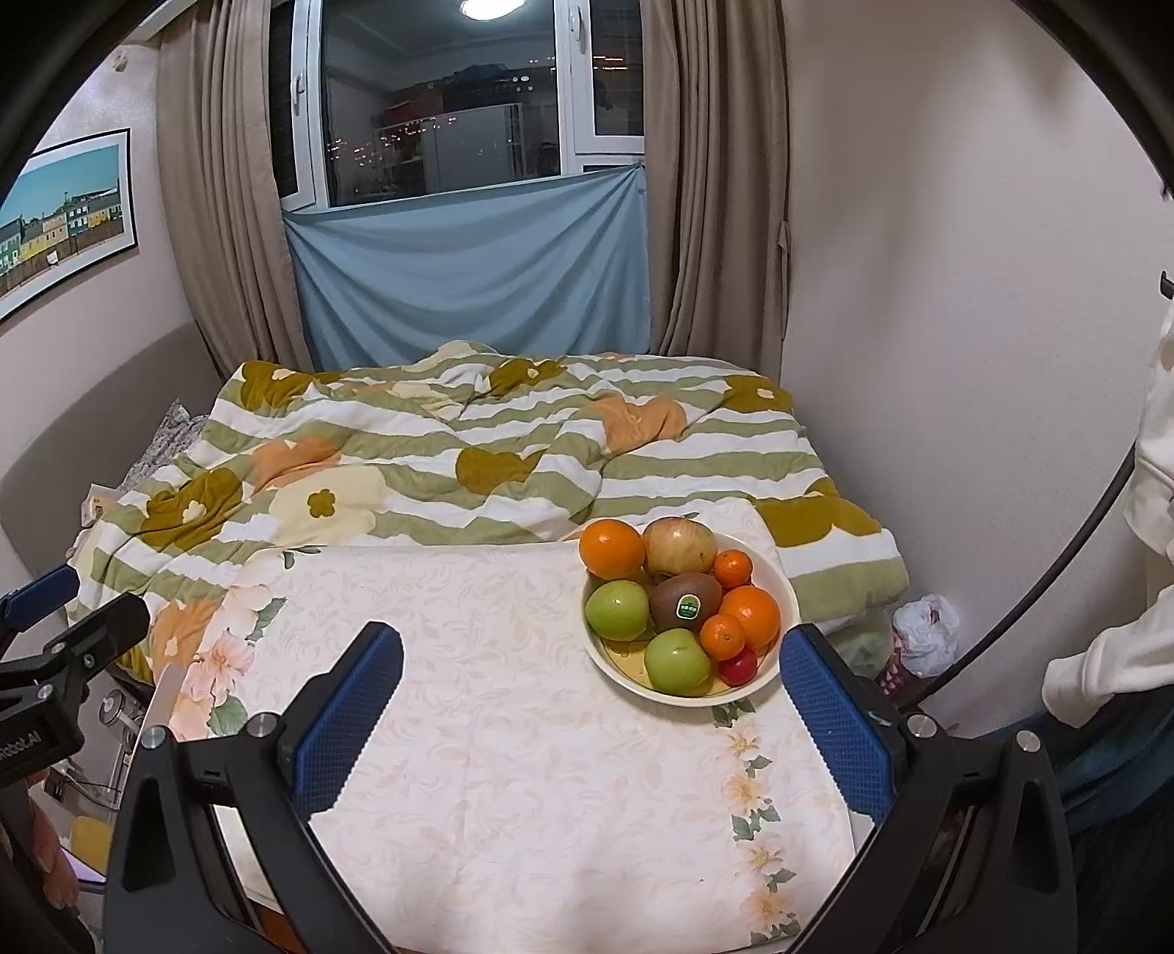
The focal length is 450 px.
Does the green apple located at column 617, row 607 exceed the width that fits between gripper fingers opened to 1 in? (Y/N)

Y

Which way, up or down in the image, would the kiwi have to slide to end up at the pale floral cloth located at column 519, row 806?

Down

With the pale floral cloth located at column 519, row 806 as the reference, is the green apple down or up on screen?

Up

